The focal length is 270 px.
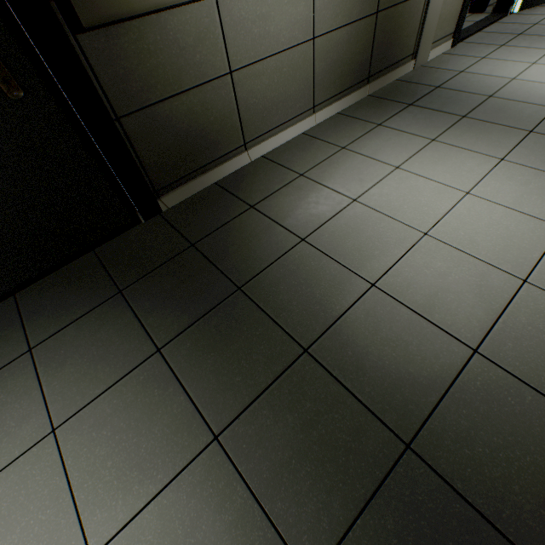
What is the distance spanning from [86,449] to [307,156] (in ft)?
7.55

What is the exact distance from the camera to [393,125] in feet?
7.95

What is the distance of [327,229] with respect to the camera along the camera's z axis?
1705 millimetres

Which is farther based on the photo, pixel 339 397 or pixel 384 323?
pixel 384 323

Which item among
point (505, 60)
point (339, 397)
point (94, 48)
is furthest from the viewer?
point (505, 60)

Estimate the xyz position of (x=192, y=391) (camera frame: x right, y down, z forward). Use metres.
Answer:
(-0.35, 0.52, 1.18)

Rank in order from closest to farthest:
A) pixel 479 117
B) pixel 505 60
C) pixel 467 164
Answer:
pixel 467 164 < pixel 479 117 < pixel 505 60

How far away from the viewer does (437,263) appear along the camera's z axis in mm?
1446

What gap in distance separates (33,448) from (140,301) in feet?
2.41

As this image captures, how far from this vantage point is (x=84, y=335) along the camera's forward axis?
143 cm

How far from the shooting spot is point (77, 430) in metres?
1.14

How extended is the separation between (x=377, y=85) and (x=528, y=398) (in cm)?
311

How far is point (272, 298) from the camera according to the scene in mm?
1433

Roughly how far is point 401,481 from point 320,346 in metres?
0.53

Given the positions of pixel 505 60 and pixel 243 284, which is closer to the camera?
pixel 243 284

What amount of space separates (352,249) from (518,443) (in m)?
1.04

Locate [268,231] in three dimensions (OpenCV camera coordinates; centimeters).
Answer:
(-2, -27, 176)

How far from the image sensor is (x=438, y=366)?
3.69 ft

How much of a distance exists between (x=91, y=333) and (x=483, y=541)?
5.77ft

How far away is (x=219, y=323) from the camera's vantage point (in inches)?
54.2

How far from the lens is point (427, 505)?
0.87 metres

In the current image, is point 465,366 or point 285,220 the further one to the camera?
point 285,220

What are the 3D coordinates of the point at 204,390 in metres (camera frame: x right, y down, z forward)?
(-0.29, 0.51, 1.18)
